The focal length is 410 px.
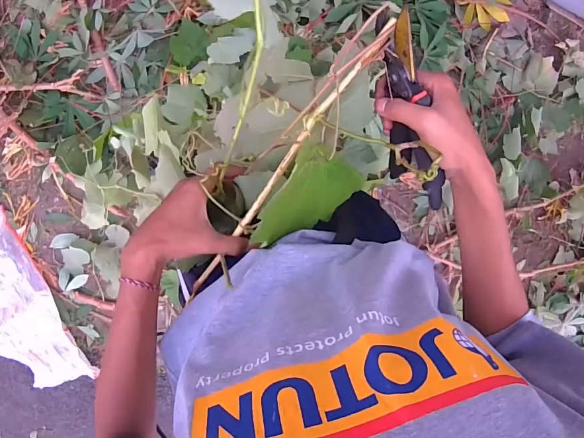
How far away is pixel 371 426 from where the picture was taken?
0.636 feet

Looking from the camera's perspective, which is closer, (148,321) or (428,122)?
(428,122)

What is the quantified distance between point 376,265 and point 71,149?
1.159 m

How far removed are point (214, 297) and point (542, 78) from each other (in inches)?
63.19

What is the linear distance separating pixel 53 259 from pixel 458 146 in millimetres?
1452

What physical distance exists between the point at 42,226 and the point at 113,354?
46.24 inches

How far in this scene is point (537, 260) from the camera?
161.8cm

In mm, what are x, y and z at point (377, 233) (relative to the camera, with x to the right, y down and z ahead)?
(94, 17, 443)

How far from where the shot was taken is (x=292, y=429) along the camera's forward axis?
8.08 inches

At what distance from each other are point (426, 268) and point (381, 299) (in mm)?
132

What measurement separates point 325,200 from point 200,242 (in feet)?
0.454

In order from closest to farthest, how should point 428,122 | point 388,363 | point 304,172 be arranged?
point 388,363 → point 428,122 → point 304,172

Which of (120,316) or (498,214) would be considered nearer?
(498,214)

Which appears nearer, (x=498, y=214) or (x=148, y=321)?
(x=498, y=214)

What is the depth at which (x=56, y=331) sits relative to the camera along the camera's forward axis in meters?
1.276

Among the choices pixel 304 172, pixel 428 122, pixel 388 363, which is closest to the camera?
pixel 388 363

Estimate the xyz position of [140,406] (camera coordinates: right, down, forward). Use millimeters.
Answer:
(-154, 199, 372)

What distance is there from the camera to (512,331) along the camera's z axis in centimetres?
36.0

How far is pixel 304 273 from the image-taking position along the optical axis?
0.364 metres

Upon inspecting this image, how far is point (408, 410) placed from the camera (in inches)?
7.79

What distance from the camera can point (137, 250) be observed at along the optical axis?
0.397 metres

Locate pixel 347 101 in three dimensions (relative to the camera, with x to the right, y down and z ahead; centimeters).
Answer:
(5.2, -10.7, 36.4)

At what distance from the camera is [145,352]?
1.273 feet
